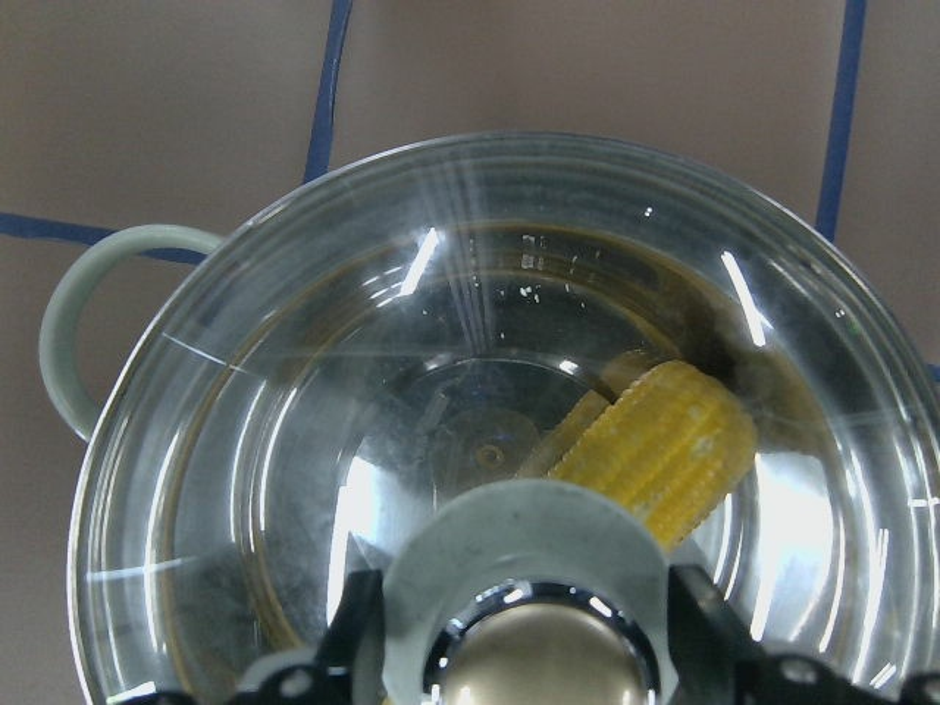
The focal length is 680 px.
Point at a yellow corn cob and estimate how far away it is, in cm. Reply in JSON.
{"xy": [673, 447], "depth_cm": 22.9}
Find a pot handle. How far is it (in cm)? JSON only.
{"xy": [69, 397], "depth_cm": 19.6}
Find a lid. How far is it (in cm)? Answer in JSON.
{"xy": [373, 353], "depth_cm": 26.1}
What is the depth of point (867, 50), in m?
0.322
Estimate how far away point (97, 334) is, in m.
0.317
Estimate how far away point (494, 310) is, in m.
0.267
